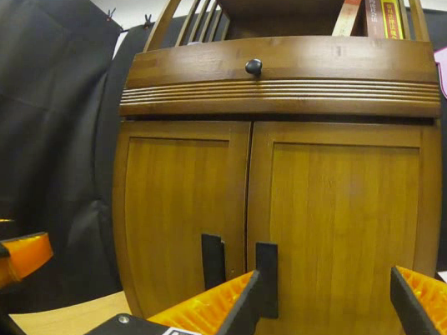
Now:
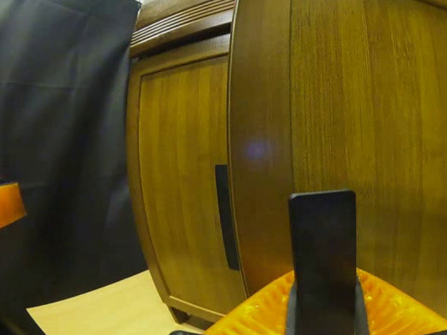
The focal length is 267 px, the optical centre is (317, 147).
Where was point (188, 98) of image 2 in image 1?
[175, 171]
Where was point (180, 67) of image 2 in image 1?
[168, 141]
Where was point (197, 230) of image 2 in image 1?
[176, 276]
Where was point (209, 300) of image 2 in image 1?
hidden
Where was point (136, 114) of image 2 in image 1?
[124, 172]
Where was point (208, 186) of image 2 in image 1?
[189, 244]
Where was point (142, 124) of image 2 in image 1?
[130, 182]
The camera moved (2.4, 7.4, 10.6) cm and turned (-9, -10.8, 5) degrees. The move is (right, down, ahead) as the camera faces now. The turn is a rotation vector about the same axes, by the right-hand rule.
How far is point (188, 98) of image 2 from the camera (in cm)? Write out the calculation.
Match in image 1: (175, 171)
Lens distortion: too large to triangulate
Depth ≈ 34.1 cm
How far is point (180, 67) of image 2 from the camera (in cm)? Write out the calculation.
Match in image 1: (168, 141)
Lens distortion: too large to triangulate
Depth ≈ 34.8 cm
